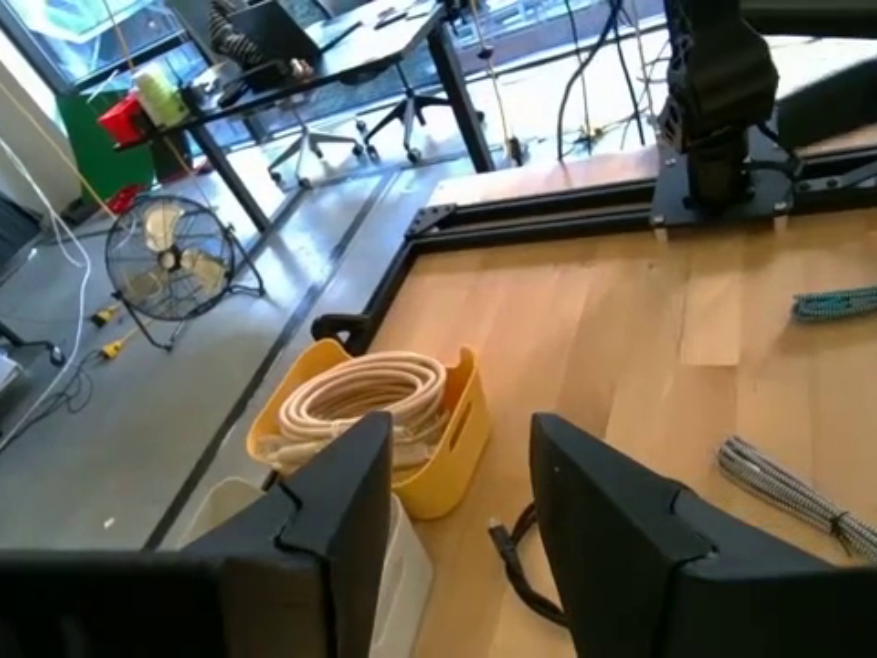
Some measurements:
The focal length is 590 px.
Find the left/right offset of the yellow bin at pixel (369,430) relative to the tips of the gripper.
Looks like 1.6 centimeters to the left.

